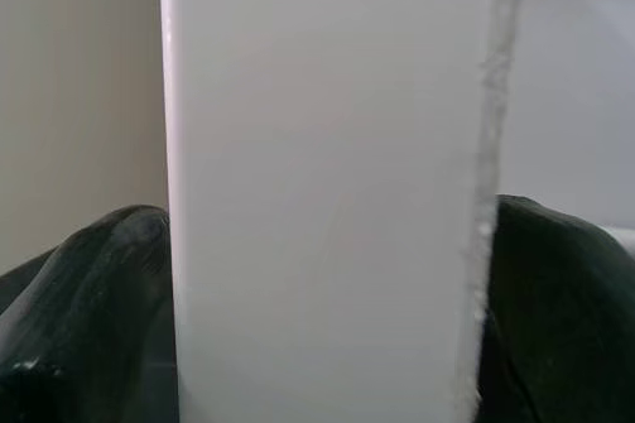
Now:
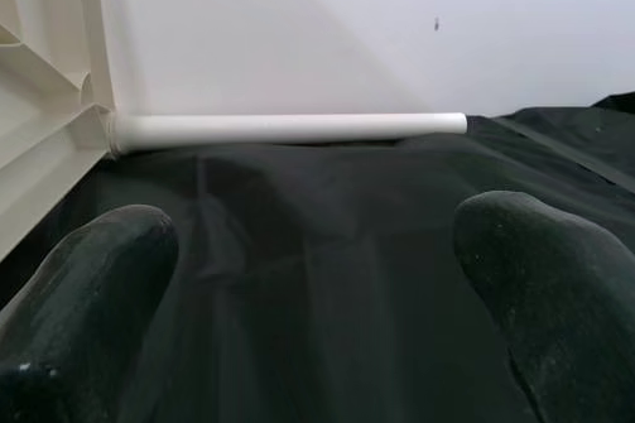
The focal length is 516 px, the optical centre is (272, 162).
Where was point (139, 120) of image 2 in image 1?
hidden
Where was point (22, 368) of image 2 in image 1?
on the gripper
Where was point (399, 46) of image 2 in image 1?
out of view
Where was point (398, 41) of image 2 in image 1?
out of view
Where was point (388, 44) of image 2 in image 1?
out of view
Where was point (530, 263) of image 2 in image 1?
on the gripper
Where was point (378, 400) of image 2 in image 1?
out of view
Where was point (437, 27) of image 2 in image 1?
out of view
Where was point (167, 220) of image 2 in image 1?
on the gripper
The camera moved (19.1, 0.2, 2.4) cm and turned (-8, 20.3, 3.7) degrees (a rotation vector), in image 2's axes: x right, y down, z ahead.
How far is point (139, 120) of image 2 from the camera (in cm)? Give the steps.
In image 1: hidden, so can't triangulate
Estimated depth ≈ 52.3 cm
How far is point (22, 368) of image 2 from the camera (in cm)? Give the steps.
In image 1: it moves with the camera, so can't triangulate
Estimated depth ≈ 5.8 cm
